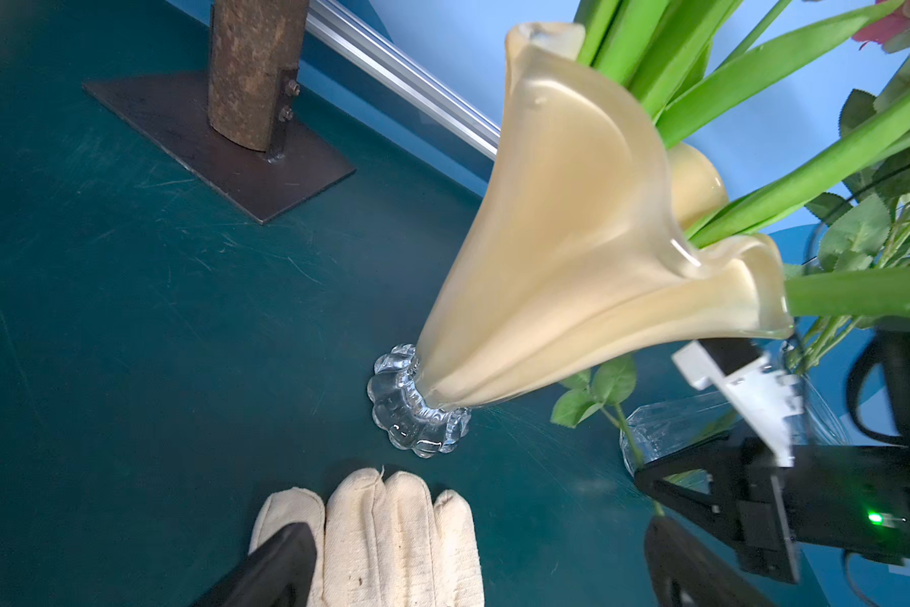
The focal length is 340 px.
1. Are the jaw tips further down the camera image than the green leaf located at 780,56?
yes
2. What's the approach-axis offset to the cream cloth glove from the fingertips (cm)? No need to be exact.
roughly 6 centimeters
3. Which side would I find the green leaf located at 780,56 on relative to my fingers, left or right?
right
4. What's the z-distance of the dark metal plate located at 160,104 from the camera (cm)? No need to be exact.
roughly 26 centimeters
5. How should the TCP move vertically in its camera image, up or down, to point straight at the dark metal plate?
up
